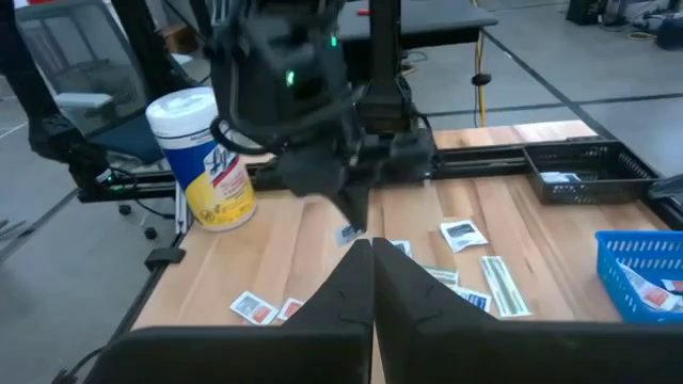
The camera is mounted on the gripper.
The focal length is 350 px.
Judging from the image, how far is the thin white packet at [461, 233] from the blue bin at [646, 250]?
0.209 metres
